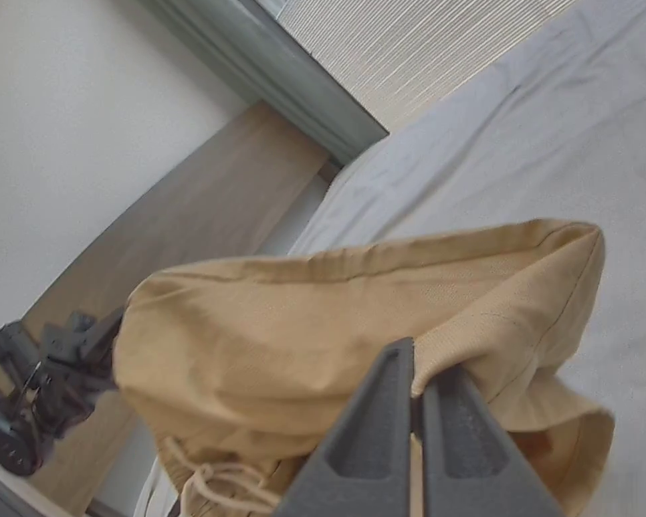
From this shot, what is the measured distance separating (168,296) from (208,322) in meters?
0.047

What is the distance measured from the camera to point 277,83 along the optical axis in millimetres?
1251

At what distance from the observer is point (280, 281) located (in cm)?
21.5

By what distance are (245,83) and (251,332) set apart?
1.382 metres

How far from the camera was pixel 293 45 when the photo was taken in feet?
3.925

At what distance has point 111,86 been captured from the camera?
1143mm

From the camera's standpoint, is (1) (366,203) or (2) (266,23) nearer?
(1) (366,203)

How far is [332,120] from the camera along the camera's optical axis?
4.228 ft

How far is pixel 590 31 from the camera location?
42.0 cm

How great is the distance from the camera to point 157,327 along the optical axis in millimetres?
249

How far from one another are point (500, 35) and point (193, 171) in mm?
1128

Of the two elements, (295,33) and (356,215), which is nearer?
(356,215)

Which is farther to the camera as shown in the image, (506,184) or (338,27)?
(338,27)

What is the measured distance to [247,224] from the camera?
3.932 feet

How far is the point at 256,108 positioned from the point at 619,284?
1.412 m

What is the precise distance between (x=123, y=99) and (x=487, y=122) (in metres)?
1.261

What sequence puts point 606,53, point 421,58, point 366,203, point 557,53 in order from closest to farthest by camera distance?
point 606,53
point 557,53
point 366,203
point 421,58

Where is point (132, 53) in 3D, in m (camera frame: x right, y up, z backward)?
(-0.824, 0.760, -1.213)

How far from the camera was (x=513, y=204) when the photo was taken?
1.214 ft

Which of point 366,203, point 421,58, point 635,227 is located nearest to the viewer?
point 635,227

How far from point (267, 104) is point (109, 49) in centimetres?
69.6

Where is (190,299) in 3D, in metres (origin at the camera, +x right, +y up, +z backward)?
(-0.089, -0.029, -0.240)

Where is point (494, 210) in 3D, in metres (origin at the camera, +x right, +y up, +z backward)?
(0.213, 0.054, -0.398)
